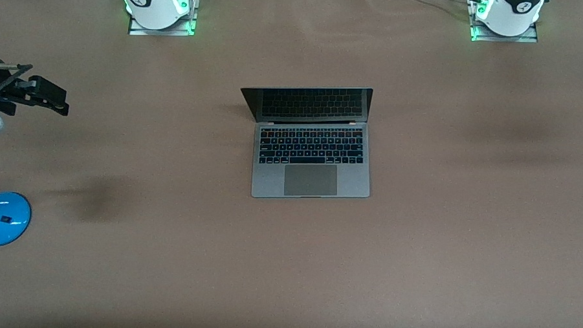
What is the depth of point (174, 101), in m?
1.18
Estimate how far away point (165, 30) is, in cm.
125.7
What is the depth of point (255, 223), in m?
1.07
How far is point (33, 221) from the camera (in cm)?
107.1
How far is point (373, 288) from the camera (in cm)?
102.0
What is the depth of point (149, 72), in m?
1.21
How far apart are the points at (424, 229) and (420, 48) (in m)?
0.54
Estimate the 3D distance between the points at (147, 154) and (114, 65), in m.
0.31
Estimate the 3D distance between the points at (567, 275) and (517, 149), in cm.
33.9
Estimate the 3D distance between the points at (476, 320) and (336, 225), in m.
0.40
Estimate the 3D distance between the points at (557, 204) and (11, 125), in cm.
147.5
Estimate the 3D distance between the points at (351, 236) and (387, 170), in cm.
20.3
